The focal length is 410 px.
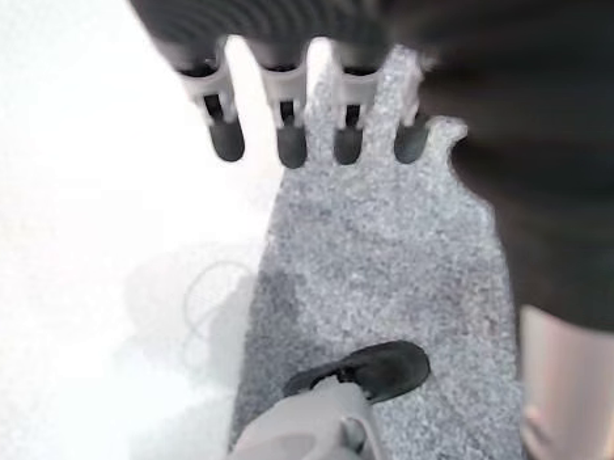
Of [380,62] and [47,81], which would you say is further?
[47,81]

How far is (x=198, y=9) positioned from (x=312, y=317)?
0.517 meters

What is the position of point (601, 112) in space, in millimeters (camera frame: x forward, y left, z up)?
(59, -43, 17)

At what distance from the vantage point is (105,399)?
57.3cm

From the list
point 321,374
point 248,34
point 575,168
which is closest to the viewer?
point 575,168

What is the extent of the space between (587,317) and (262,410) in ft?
1.739

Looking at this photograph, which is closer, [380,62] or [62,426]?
[380,62]

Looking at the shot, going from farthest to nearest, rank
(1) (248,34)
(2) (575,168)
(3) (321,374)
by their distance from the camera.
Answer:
(3) (321,374)
(1) (248,34)
(2) (575,168)

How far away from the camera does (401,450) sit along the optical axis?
1.743 ft

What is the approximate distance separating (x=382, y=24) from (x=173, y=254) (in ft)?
1.909

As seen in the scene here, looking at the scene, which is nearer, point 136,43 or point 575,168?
point 575,168

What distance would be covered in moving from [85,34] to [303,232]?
1.603 ft

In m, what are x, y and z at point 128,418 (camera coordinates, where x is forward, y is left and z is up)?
(0.565, 0.247, -0.262)

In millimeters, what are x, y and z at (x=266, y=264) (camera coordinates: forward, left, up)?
(603, 59, -50)

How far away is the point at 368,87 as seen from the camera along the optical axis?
0.171 m

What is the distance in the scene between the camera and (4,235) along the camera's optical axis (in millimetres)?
634

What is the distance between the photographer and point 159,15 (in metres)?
0.098

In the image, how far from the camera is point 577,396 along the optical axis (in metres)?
0.105

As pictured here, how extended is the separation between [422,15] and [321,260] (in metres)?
0.538

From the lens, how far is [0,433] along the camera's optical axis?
57.0cm

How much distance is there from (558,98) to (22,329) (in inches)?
28.34

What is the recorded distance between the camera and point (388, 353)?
0.540 metres

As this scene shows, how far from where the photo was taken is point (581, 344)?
9.5 centimetres
